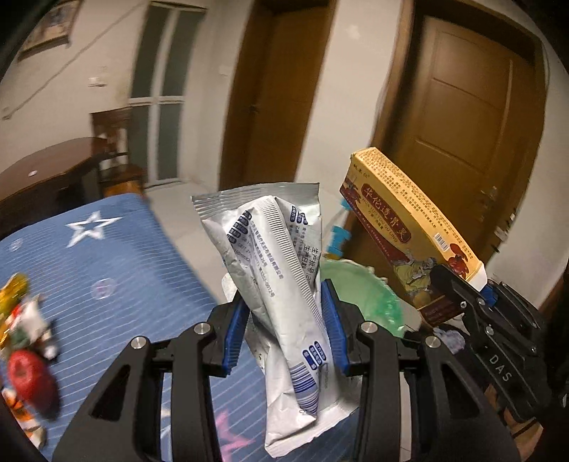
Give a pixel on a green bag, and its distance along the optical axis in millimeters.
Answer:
[362,295], 463 millimeters

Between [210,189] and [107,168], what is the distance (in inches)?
46.68

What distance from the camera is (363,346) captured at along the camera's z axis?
0.065 meters

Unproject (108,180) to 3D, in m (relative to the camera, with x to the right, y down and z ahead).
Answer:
(-1.451, -0.451, 1.310)

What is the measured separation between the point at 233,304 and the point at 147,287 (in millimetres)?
272

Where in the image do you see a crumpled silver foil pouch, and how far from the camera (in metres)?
(274,256), 0.086 metres

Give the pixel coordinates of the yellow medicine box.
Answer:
[402, 220]

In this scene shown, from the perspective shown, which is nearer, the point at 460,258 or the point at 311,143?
the point at 460,258

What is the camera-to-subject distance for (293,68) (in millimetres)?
1456

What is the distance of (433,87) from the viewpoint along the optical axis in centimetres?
89.6

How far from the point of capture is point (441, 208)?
3.719 ft

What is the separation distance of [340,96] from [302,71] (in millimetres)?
595

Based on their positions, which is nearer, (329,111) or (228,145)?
(329,111)

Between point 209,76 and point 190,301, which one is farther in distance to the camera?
point 209,76

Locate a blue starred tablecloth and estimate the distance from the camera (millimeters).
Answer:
(117, 263), 299 millimeters

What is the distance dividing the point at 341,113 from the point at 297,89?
633 mm

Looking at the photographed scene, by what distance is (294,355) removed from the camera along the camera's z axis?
0.249 feet

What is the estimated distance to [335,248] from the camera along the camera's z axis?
1477mm

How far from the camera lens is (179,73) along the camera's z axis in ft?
5.344

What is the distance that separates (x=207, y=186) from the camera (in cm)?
231.0

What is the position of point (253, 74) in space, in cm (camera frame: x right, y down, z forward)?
(-30.9, -153.9, 165.2)
